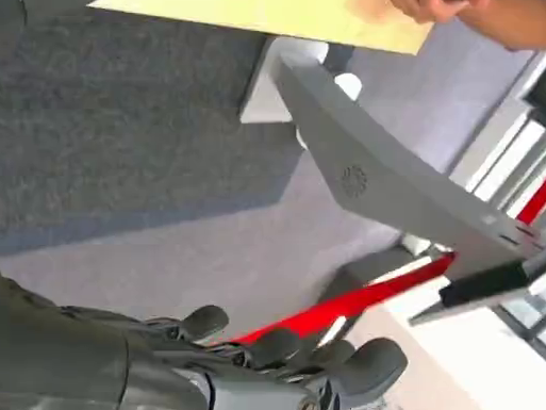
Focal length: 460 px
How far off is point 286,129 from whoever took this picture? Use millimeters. I'd say 1893 mm.
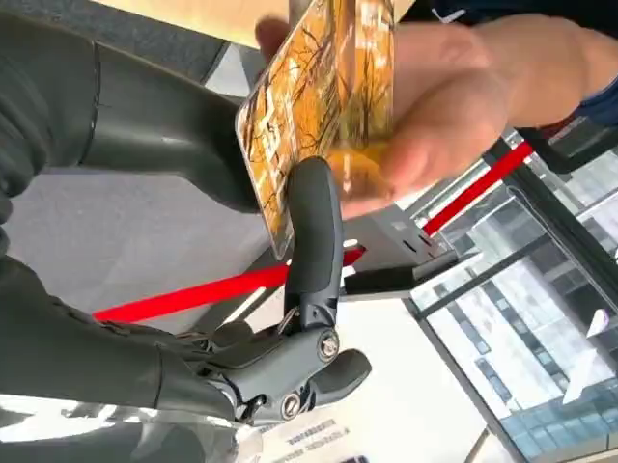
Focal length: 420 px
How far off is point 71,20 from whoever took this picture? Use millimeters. I'd say 1058 mm.
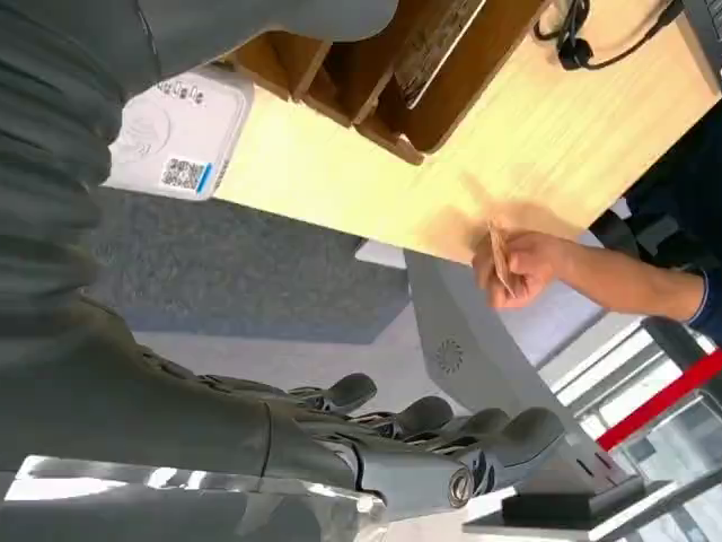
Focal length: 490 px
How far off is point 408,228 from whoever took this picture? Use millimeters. I'd say 458 mm.
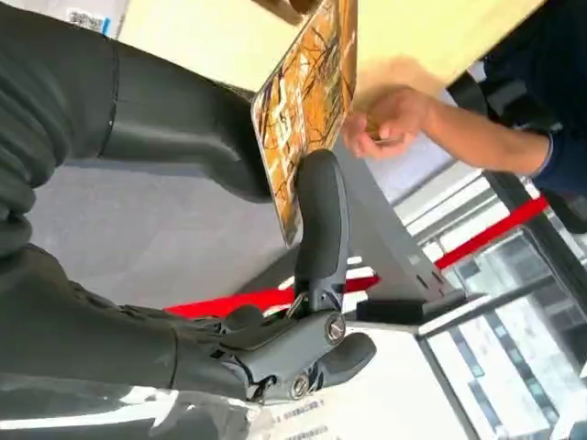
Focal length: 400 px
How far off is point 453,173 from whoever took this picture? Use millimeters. I'd say 3389 mm.
